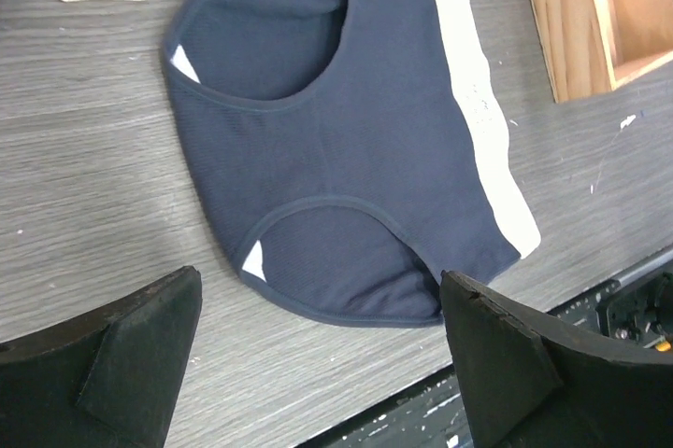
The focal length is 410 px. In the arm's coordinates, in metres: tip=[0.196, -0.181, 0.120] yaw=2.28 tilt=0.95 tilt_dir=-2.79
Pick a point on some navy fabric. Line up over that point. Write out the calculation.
Navy fabric: at (324, 135)
Spot straight below the gripper: (248, 256)
Gap right in the image: about 0.052 m
Gap up in the image: about 0.077 m
Image right, in the arm's axes = (cos(yaw), sin(yaw)) = (cos(2.28), sin(2.28)) = (-0.651, 0.759)
Image up, in the arm's axes = (-sin(yaw), cos(yaw)) = (-0.759, -0.651)
Move = gap right * image right + gap up * image up = 0.052 * (-0.651, 0.759) + 0.077 * (-0.759, -0.651) = (-0.092, -0.011) m
New position = tip + move = (0.196, -0.181) + (-0.092, -0.011) = (0.104, -0.192) m
Distance to move = sqrt((-0.092)^2 + (-0.011)^2) = 0.093 m
Lined up before moving (within 0.02 m)? 0.093 >= 0.02, so no
